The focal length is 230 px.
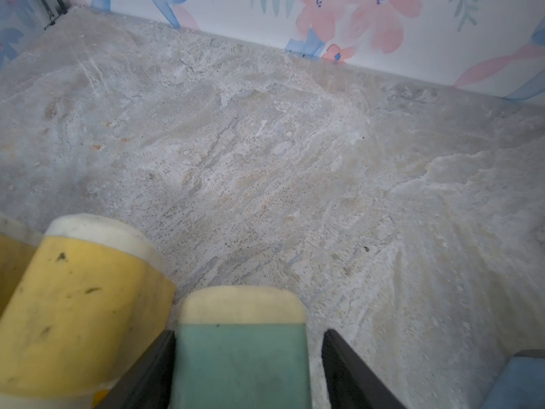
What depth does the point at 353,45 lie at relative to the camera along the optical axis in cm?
31.9

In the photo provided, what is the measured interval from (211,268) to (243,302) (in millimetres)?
87

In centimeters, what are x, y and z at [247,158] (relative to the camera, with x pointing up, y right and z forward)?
(4.2, -2.6, 22.2)

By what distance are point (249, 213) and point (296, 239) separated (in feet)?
0.145

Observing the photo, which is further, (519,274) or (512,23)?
(512,23)

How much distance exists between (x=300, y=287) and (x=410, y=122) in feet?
0.721

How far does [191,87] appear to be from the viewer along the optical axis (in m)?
0.255

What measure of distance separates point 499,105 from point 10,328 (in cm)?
45.9

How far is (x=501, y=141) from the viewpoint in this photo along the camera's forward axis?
27.9cm

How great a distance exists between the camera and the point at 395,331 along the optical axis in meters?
0.172

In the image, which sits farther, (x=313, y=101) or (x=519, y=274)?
(x=313, y=101)

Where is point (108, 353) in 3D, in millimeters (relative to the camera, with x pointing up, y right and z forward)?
(-56, -66, 85)

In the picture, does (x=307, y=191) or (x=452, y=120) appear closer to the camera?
(x=307, y=191)

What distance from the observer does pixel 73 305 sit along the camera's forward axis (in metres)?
0.078

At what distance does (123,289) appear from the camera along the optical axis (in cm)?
9.2

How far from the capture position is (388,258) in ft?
0.646

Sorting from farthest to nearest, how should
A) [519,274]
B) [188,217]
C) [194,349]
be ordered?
[519,274], [188,217], [194,349]

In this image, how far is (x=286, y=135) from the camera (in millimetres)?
242

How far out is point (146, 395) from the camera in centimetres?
6.2

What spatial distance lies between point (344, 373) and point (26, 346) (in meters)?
0.107

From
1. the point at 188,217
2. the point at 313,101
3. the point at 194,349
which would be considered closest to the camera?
the point at 194,349

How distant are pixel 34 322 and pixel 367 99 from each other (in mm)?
326

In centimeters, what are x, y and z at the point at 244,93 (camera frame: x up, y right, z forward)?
(11.9, -3.4, 26.2)
